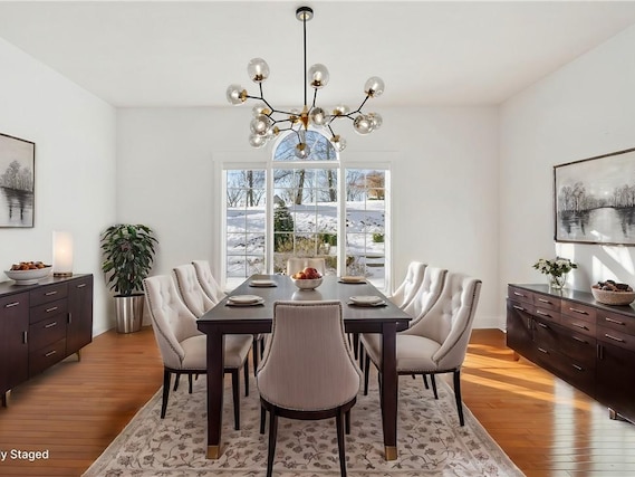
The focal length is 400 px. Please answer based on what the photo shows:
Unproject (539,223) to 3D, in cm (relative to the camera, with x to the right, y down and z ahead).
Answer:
(248, -16, 451)

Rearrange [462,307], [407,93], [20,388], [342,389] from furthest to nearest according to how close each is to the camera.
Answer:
1. [407,93]
2. [20,388]
3. [462,307]
4. [342,389]

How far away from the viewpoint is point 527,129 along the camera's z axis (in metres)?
4.72

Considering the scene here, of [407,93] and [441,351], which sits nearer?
[441,351]

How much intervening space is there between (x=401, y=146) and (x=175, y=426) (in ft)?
13.9

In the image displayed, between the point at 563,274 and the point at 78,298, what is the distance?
15.3ft

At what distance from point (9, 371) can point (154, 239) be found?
2.60m

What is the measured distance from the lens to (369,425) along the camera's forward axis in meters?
2.65

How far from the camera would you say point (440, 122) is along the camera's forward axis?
5348 mm

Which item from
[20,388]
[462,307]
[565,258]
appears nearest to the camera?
[462,307]

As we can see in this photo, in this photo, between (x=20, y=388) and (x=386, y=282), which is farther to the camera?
(x=386, y=282)

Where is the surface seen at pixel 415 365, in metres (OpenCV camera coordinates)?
(0.63, 0.82, 2.58)

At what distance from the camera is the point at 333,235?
5.49m

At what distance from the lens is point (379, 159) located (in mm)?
5350

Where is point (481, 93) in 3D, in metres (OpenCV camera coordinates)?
(1.98, -1.75, 4.85)

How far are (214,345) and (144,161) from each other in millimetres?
3960

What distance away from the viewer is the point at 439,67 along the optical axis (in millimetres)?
4041

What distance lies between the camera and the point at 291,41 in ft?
11.2

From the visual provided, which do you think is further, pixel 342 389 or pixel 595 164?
pixel 595 164

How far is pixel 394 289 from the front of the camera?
5357mm

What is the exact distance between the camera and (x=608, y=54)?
3493mm

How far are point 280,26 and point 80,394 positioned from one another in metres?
3.33

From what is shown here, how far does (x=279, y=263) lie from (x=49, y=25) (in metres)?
3.55
